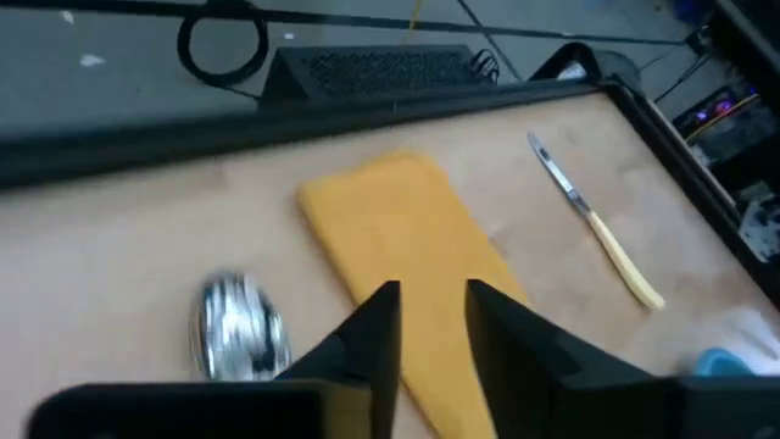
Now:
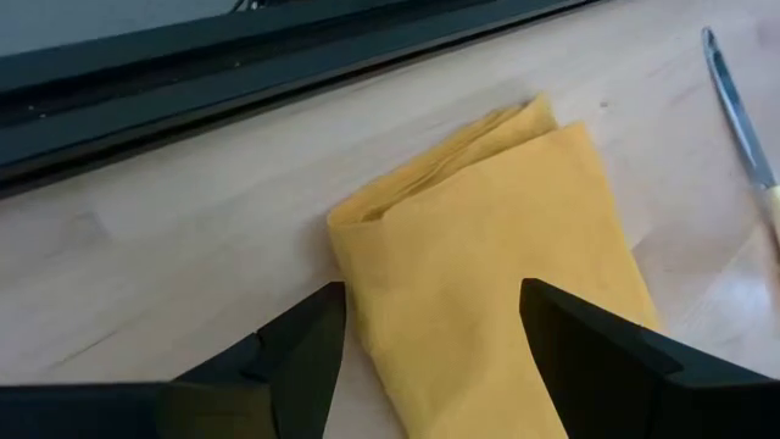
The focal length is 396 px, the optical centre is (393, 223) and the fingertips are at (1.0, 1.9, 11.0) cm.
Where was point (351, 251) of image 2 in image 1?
[316, 200]
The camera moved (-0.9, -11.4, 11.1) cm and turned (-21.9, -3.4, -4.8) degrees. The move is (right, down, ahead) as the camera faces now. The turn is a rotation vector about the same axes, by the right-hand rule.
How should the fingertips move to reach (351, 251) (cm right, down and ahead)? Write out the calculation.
In image 1: (316, 200)
Lens distortion: small
With the camera's turn undone = (316, 200) rotated by (21.9, 3.4, 4.8) degrees = (343, 31)
Disparity in y = 31 − 251 = -220 px
Pixels from centre = 31 − 223 = -192 px
Depth = (focal length × move down − pixels from centre × move ahead) ÷ disparity = (396 × (-11.4) − (-192) × 11.1) ÷ (-220) = (-4514.4 − (-2131.2)) ÷ (-220) = -2383.2 ÷ (-220) = 10.8 cm
Right of the camera = (x − centre x) × depth ÷ focal length = (351 − 393) × 10.8 ÷ 396 = -1.1 cm
Down from the camera = (y − centre y) × depth ÷ focal length = (251 − 223) × 10.8 ÷ 396 = 0.8 cm
From the fingertips = (right, down, depth) − fingertips = (-1.1, 0.8, 10.8) − (1.0, 1.9, 11.0) = (-2.1, -1.1, -0.2) cm
Would the fingertips close on that exact spot? maybe
